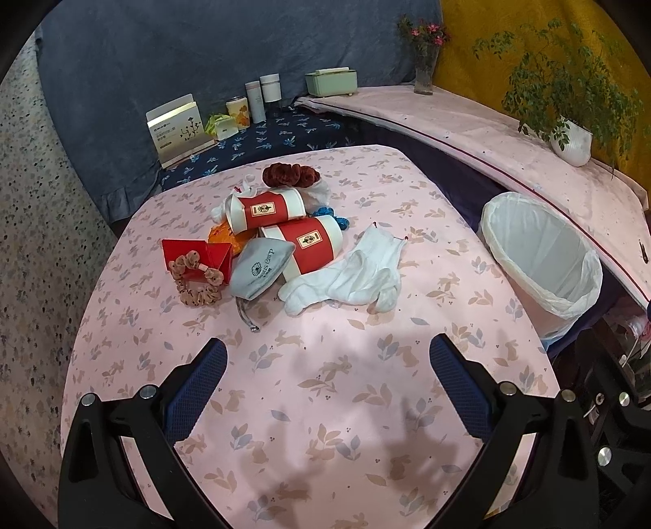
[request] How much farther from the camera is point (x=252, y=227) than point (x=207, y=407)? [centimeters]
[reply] 8.3cm
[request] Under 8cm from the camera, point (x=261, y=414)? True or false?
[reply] false
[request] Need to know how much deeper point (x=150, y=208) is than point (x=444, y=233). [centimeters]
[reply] 16.6cm
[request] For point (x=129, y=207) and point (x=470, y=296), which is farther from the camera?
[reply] point (x=129, y=207)
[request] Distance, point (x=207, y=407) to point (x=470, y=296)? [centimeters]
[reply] 30.7cm
